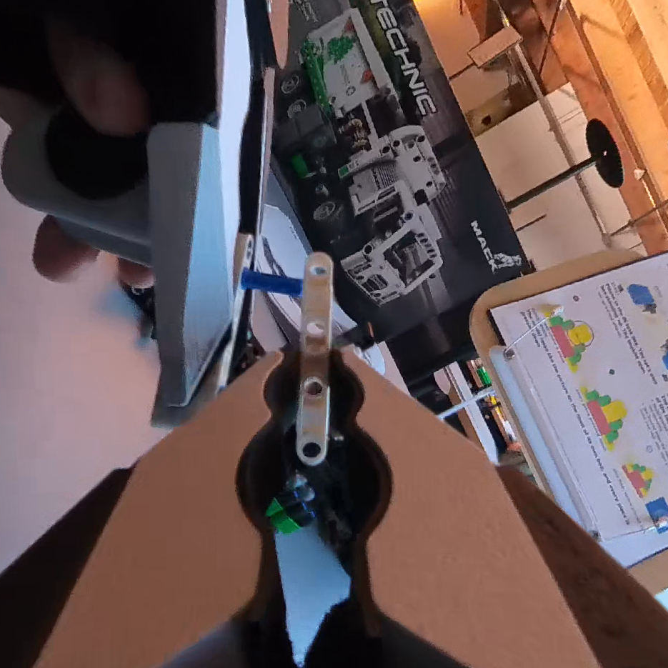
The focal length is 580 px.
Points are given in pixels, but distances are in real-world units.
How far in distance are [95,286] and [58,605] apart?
172 mm

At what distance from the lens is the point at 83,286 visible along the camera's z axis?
0.215m

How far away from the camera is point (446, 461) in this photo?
0.312 feet

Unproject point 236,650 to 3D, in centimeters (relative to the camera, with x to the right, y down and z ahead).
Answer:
(-1.2, 3.8, 6.4)

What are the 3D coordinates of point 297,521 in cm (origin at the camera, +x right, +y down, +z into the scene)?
(-1.7, 8.6, 24.7)

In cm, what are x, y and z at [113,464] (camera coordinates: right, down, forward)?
(-7.1, 4.4, 17.9)

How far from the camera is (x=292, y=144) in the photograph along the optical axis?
623 mm

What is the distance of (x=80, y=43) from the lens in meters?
0.134

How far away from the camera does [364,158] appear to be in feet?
2.018

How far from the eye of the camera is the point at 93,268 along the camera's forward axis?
22.8 cm

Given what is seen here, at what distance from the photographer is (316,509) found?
0.309m

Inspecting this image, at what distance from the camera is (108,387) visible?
198 mm

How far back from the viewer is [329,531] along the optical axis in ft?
0.999
